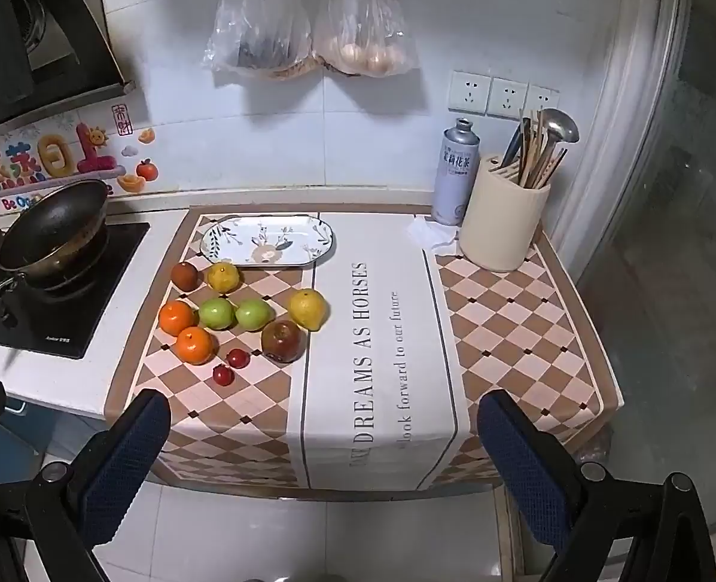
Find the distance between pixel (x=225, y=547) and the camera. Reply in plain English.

Measured from the camera, pixel (x=225, y=547) is 95.5 cm away.

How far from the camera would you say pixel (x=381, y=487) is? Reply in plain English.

Pixel (x=381, y=487) appears at a camera distance of 70.2 cm.

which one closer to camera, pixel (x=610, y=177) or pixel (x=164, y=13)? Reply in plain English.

In the depth comparison of pixel (x=610, y=177) and pixel (x=164, y=13), the closer one is pixel (x=164, y=13).

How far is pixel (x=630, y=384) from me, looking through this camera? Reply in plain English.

Pixel (x=630, y=384) has a depth from the camera of 67.2 cm.

